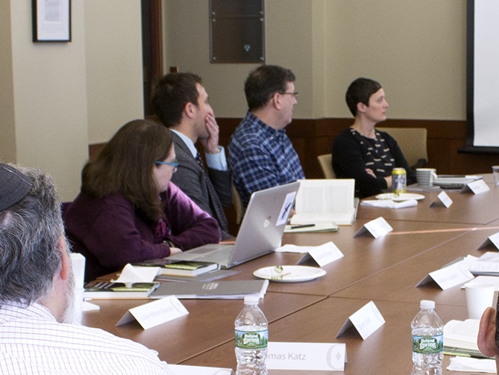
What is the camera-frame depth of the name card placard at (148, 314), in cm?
309.0
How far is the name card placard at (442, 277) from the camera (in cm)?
350.8
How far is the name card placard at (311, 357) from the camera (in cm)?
263.7
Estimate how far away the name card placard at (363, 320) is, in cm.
289.1
